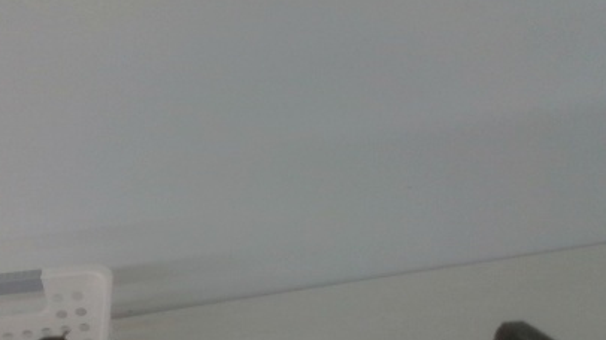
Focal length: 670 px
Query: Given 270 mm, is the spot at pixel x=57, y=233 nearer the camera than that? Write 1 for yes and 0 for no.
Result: 0
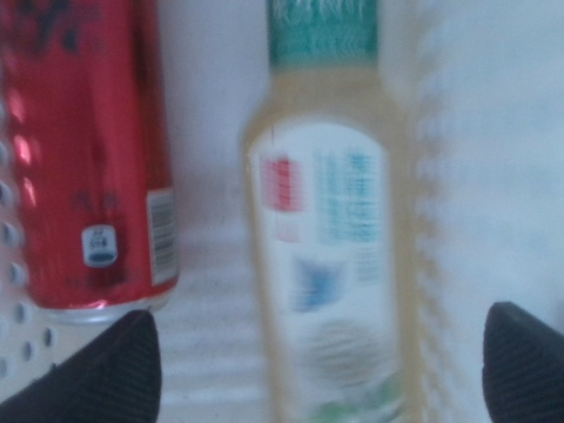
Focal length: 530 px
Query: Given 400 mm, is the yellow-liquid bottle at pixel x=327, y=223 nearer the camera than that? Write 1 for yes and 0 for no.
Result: 1
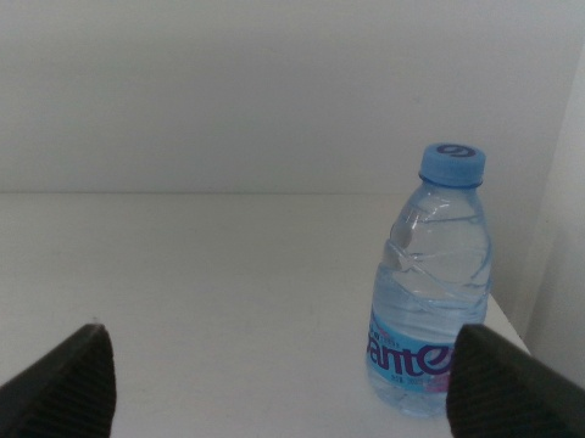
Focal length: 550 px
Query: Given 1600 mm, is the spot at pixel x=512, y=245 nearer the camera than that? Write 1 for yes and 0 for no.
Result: 1
